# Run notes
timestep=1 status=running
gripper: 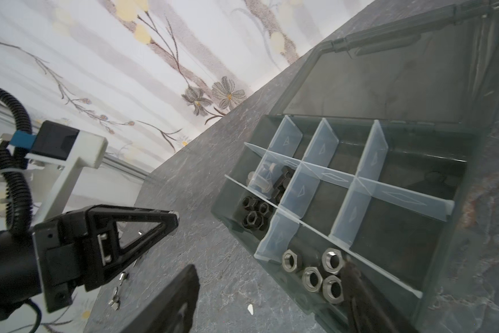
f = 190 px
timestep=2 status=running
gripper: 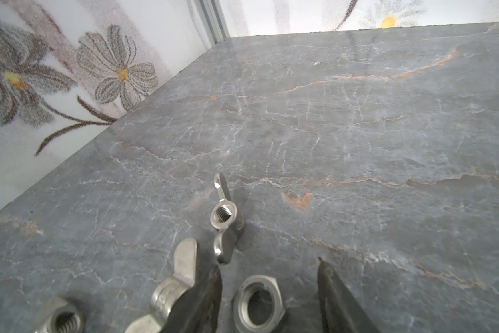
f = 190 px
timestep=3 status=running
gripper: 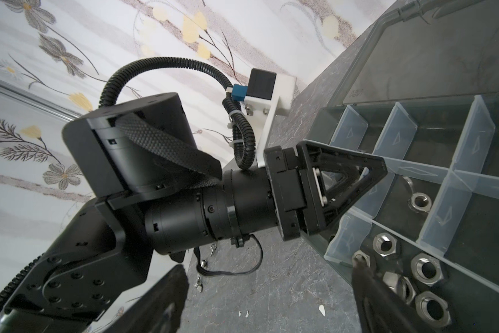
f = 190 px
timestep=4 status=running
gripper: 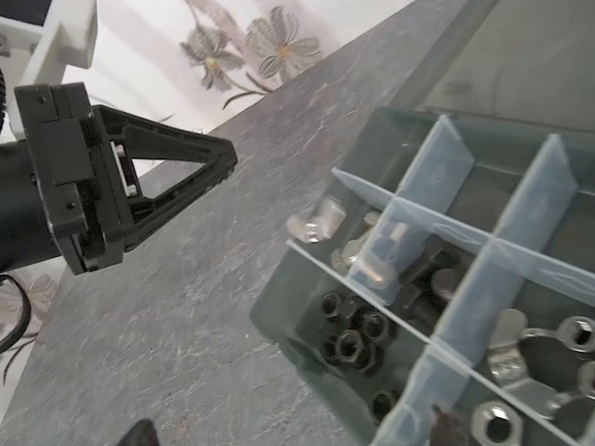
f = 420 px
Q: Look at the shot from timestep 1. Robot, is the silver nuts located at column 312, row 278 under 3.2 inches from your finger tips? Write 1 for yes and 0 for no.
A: 0
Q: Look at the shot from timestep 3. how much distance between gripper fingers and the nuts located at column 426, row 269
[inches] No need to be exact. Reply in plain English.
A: roughly 7 inches
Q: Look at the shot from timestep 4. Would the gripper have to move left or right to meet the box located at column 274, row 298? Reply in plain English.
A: The box located at column 274, row 298? left.
